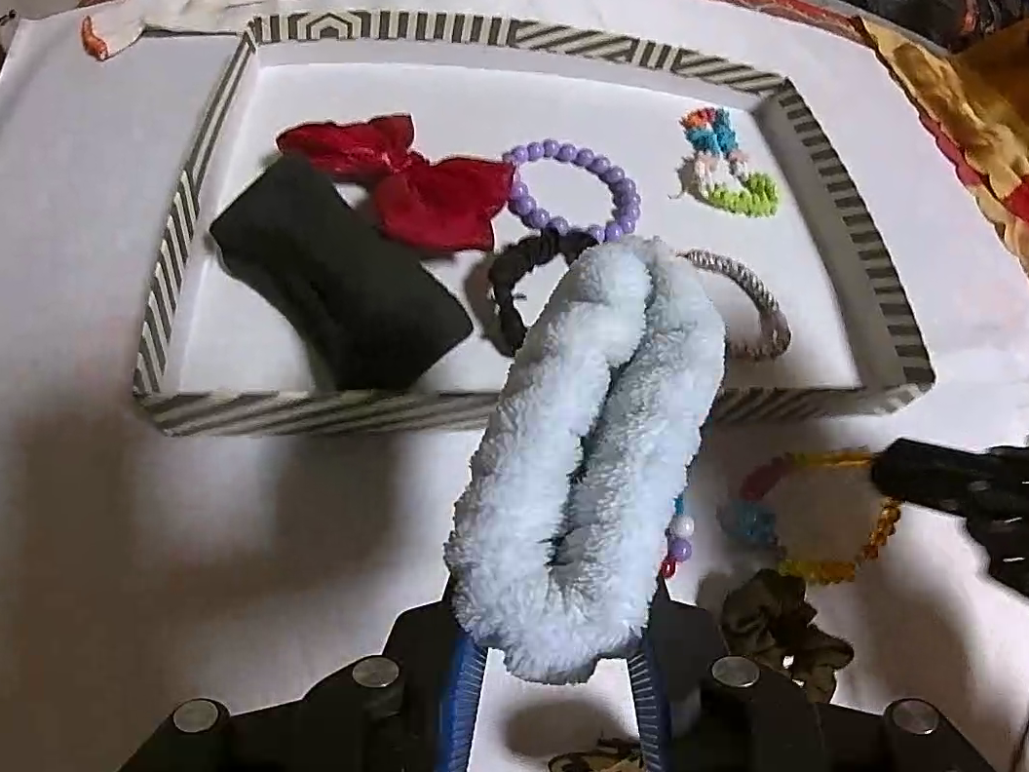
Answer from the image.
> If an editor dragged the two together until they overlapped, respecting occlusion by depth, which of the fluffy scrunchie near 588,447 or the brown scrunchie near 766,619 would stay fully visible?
The fluffy scrunchie
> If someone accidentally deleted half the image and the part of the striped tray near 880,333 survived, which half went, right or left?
Left
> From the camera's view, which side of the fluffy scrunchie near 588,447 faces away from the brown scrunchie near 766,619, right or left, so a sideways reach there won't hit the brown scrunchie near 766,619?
Left
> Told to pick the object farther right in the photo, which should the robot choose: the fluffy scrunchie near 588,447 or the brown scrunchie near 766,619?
The brown scrunchie
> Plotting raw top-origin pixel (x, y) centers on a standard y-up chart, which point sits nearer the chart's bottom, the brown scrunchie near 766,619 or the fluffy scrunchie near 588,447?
The fluffy scrunchie
